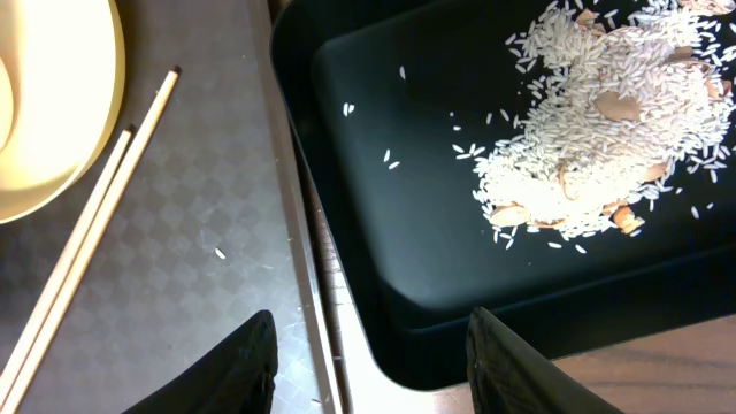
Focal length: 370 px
the black tray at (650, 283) separation from fingertips	18 cm.
